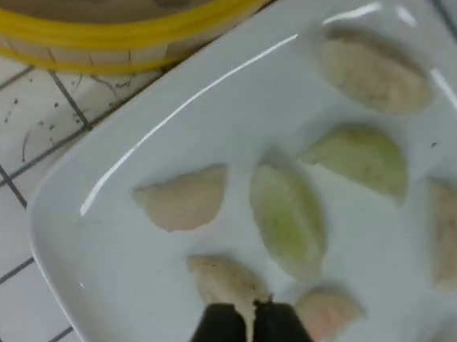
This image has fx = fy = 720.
Edge to edge, the off-white dumpling near <180, 202> spans 0.027 m.
The longest measurement of the off-white dumpling near <180, 202> is around 0.040 m.
The estimated depth of the plate near <244, 105> from the camera is 0.366 m.
A straight line from the off-white dumpling near <180, 202> to the plate near <244, 105> would be 0.059 m long.
The scene depth at the off-white dumpling near <180, 202> is 0.356 m.
